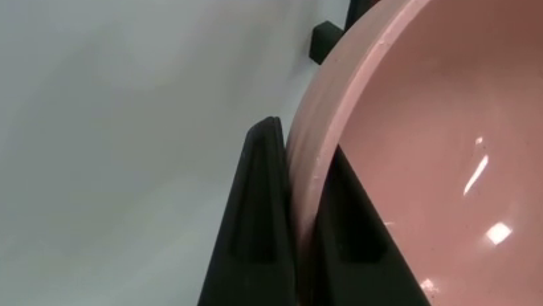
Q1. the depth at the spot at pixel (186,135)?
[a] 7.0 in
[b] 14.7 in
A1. a

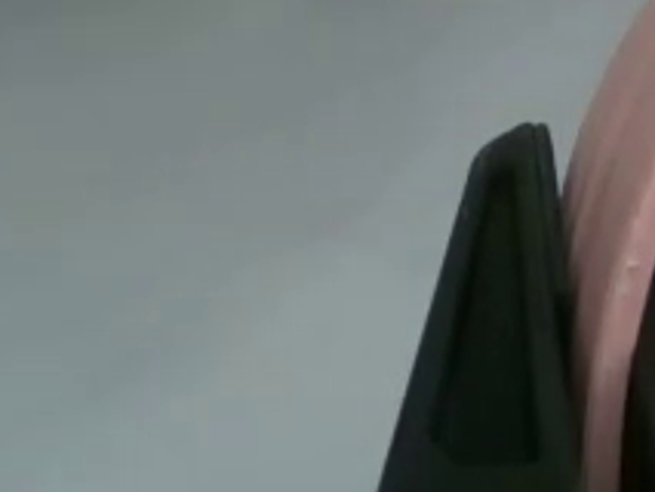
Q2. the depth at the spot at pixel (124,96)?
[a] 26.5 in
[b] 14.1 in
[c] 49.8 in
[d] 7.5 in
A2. d

